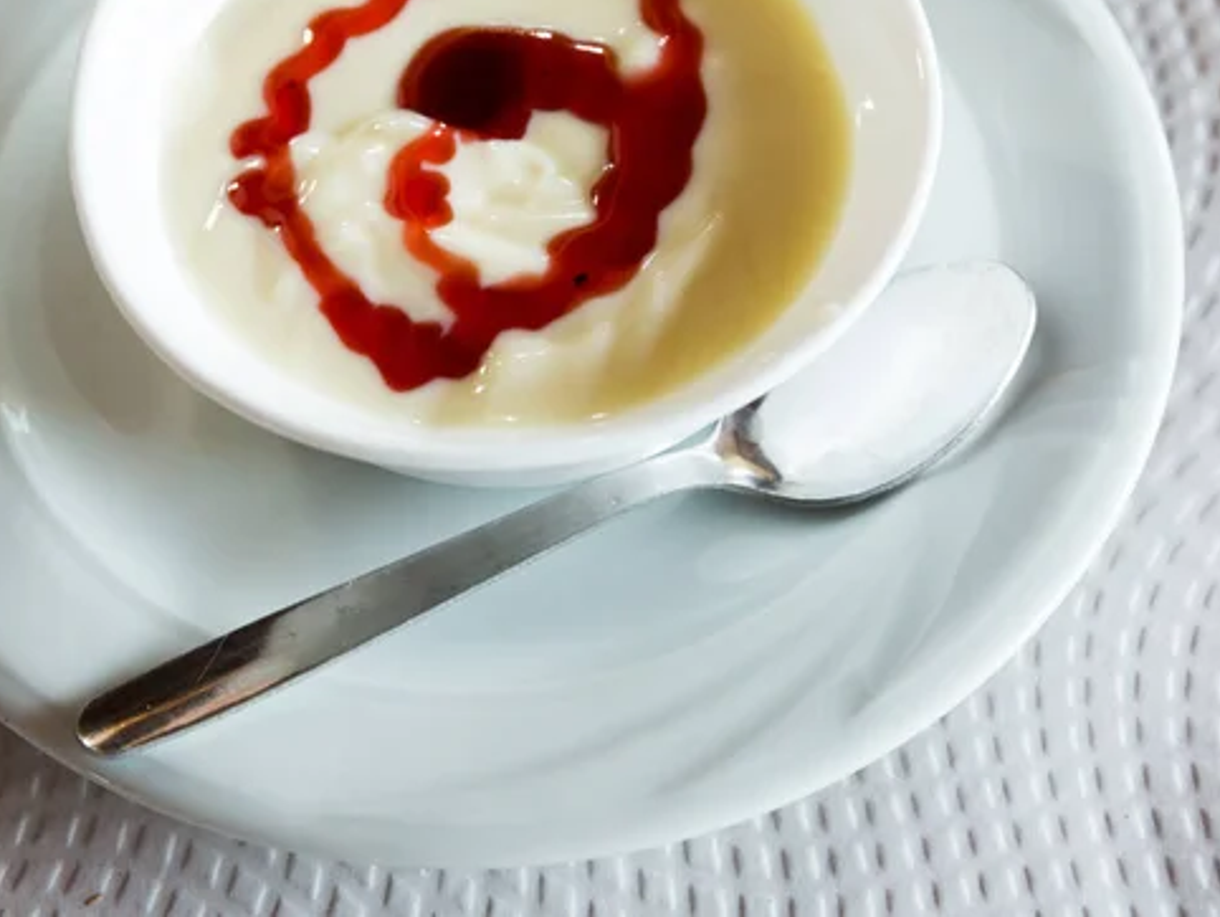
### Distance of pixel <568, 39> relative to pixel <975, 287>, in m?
Roughly 0.07 metres in a straight line.

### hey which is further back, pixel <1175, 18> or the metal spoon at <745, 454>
That would be pixel <1175, 18>.

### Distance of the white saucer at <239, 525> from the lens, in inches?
Its depth is about 12 inches.

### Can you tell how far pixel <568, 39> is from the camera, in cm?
Close to 32 centimetres.

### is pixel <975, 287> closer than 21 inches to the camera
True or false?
true

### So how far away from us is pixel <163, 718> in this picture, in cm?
Around 28 centimetres.

